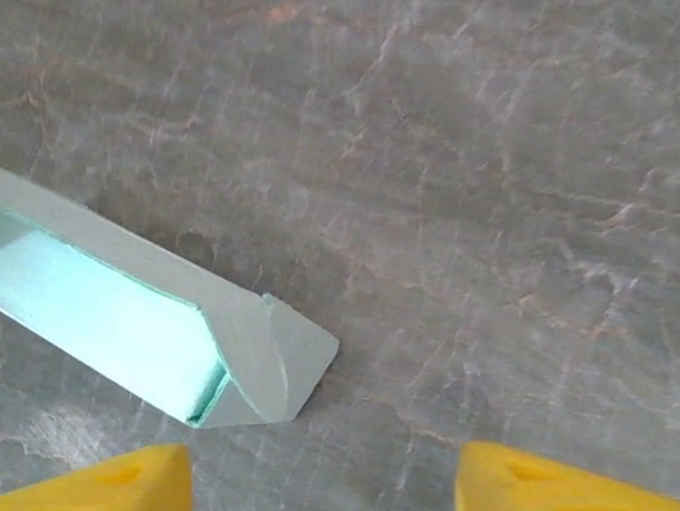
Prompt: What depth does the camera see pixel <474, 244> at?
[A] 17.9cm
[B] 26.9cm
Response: B

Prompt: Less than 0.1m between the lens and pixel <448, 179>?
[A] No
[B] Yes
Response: A

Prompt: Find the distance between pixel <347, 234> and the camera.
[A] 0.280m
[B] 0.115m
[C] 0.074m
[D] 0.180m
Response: A

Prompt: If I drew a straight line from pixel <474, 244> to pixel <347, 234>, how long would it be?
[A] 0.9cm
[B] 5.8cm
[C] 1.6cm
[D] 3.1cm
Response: B

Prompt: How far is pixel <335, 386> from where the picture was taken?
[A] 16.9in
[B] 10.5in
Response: B

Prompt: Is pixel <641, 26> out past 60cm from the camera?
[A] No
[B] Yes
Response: A

